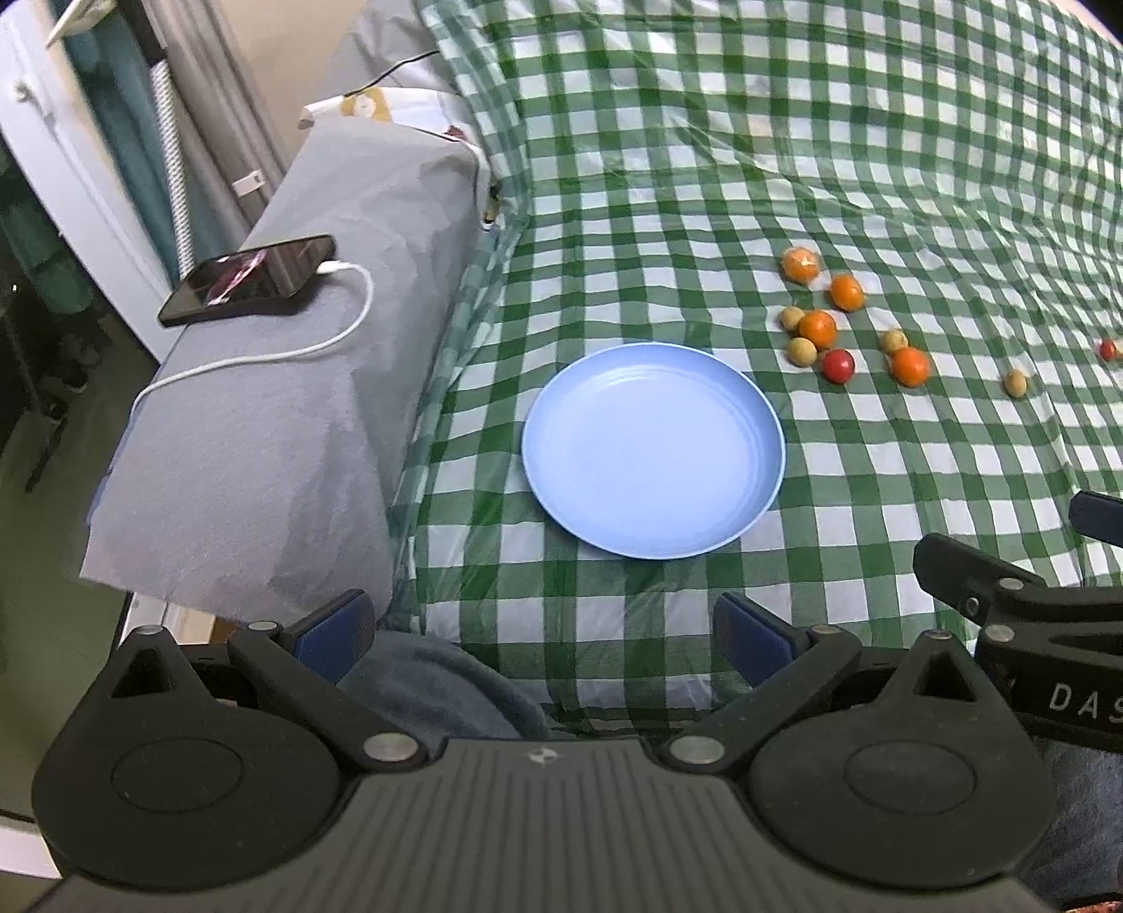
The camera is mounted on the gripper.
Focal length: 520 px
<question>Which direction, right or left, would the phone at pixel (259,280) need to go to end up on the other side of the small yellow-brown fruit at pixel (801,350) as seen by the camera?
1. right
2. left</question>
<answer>1</answer>
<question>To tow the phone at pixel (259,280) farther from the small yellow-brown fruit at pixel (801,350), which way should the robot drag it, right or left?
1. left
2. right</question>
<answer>1</answer>
